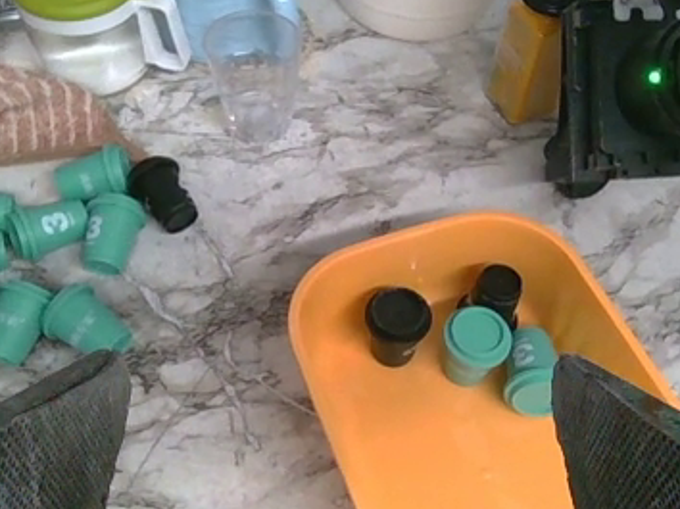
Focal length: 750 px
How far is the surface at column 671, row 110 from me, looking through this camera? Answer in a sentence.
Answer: In this image, the depth of the surface at column 671, row 110 is roughly 37 cm.
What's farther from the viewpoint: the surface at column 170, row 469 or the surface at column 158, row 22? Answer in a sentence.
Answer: Ranking the surface at column 170, row 469 and the surface at column 158, row 22 by depth, the farther comes out as the surface at column 158, row 22.
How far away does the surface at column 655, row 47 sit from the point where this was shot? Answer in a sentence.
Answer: Measured from the camera, the surface at column 655, row 47 is 38 cm away.
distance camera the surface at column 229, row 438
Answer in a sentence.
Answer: From where the picture was taken, the surface at column 229, row 438 is about 40 cm away.
